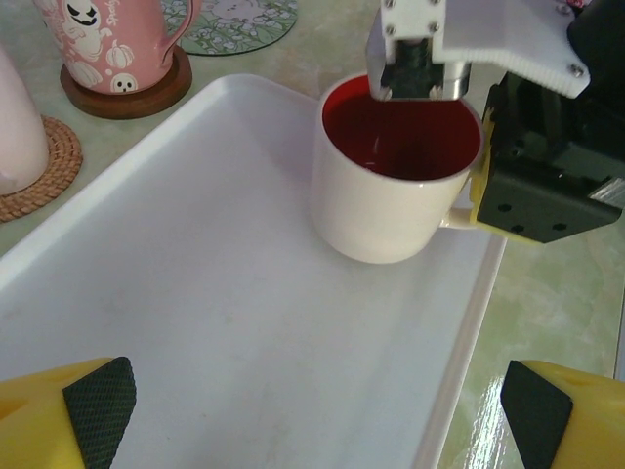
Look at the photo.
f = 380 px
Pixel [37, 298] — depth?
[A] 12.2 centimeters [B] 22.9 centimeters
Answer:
B
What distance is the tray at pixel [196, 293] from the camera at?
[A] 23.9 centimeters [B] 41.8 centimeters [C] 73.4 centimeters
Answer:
A
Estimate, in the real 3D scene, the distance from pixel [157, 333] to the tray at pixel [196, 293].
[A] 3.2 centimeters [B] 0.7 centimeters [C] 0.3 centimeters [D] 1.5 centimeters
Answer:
A
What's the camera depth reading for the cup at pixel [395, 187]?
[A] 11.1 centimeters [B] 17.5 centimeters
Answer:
B
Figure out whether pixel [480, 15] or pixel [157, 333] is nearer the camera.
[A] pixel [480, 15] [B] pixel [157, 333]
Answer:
A
